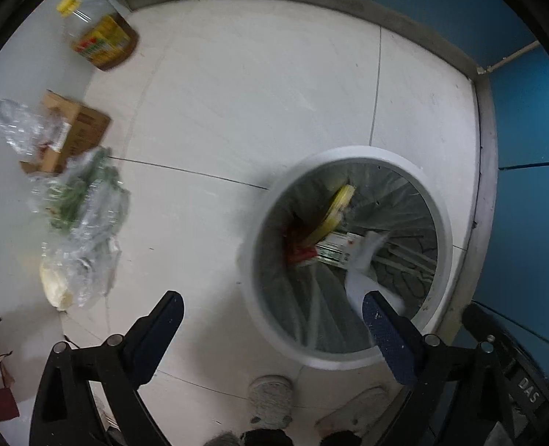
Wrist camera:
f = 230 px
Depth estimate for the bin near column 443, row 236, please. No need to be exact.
That's 21cm.

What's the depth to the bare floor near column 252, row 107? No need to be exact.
Depth: 45cm.

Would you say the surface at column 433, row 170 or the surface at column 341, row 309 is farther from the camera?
The surface at column 433, row 170.

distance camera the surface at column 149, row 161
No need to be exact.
About 46cm.

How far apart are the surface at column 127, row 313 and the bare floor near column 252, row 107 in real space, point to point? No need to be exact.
About 63cm apart.

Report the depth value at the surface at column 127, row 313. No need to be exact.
The surface at column 127, row 313 sits about 49cm away.

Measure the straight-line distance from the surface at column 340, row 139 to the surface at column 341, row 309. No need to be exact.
I'd say 35cm.

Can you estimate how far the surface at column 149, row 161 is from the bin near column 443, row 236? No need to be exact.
It's about 58cm.

